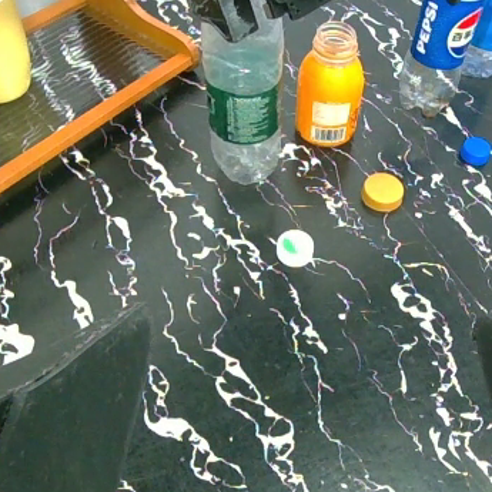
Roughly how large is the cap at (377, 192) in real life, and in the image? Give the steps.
Real span ≈ 4.0 cm
Opposite edges: (362, 192), (404, 192)
Span in the image = 404 - 362 = 42 px
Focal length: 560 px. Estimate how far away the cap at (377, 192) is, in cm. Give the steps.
Depth = focal length · real span / span in the image = 560 · 4.0 / 42 = 53.3 cm
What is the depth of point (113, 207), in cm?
50.3
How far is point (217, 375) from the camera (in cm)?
42.1
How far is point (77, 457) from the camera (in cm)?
10.2
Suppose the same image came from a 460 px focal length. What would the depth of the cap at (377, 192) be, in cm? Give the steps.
Depth = focal length · real span / span in the image = 460 · 4.0 / 42 = 43.8 cm
